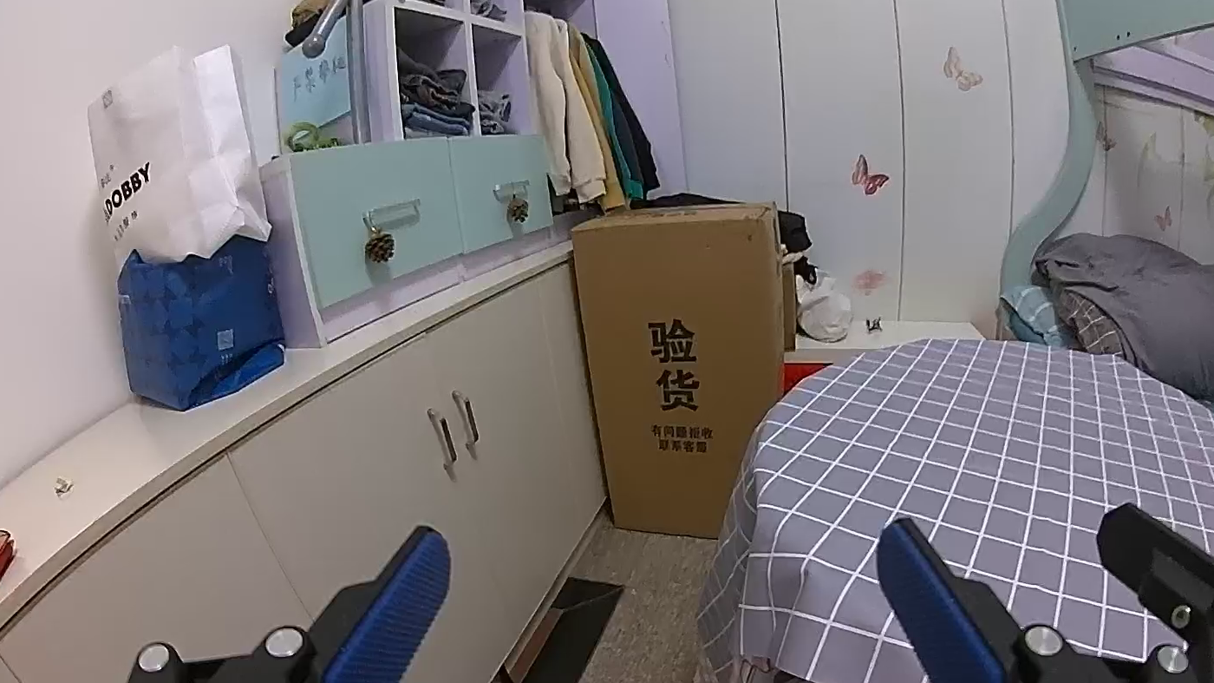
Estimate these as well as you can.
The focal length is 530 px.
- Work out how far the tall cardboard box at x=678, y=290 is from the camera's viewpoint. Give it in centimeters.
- 112.6 centimeters
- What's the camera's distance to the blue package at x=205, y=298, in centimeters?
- 49.2 centimeters
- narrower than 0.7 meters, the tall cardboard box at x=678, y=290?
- Yes
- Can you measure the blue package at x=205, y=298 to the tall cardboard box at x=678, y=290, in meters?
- 0.891 meters
